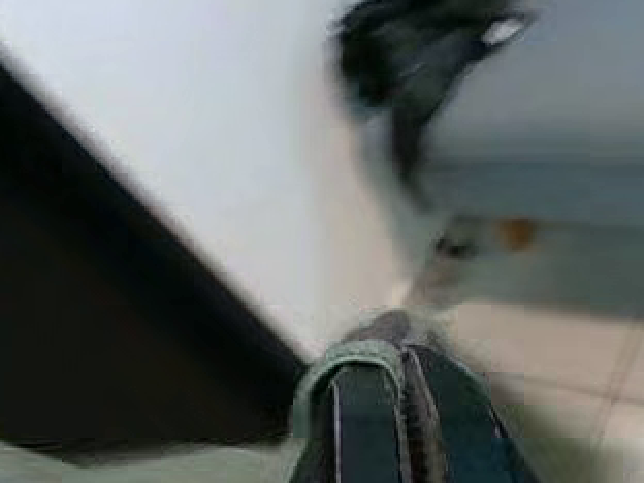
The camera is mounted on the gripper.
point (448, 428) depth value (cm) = 8.6
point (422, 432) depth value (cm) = 8.6
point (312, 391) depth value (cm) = 9.5
